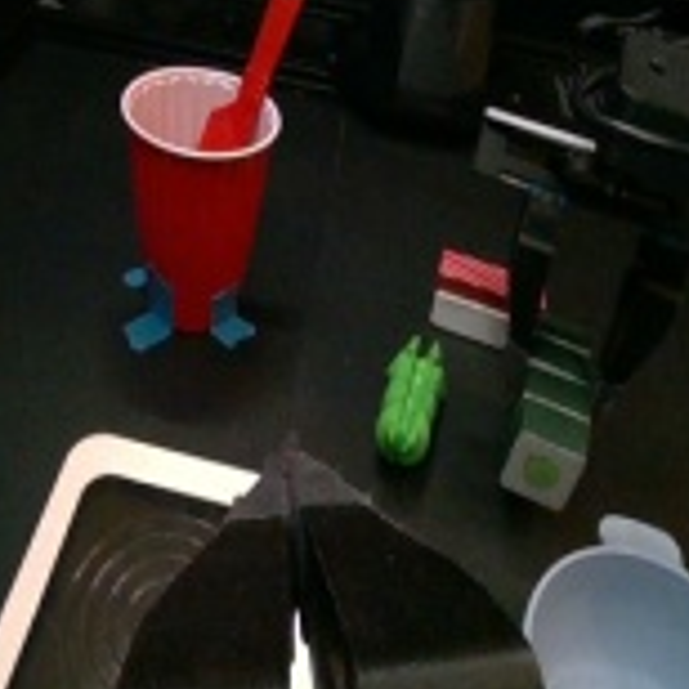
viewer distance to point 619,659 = 366 mm
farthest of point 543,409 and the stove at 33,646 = point 543,409
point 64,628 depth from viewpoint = 305 mm
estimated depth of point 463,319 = 526 mm
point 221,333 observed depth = 480 mm
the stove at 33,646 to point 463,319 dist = 341 mm
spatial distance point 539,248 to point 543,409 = 67 mm
